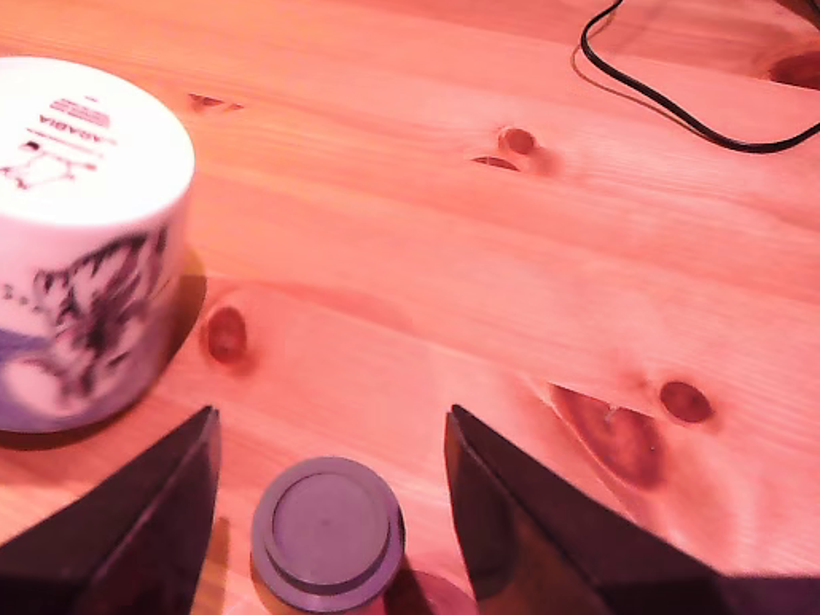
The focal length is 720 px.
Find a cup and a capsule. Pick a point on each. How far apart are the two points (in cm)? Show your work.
Cup: at (42, 233), depth ≈ 17.9 cm
Capsule: at (327, 534), depth ≈ 17.2 cm
Difference in the image plane ≈ 10.0 cm
Depth difference = 17.9 - 17.2 = 0.7 cm
Distance = sqrt(difference in the image plane^2 + depth difference^2) = sqrt(10.0^2 + 0.7^2) = 10.0 cm
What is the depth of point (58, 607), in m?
0.070
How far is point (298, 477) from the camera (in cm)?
18.2
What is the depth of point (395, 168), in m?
0.313
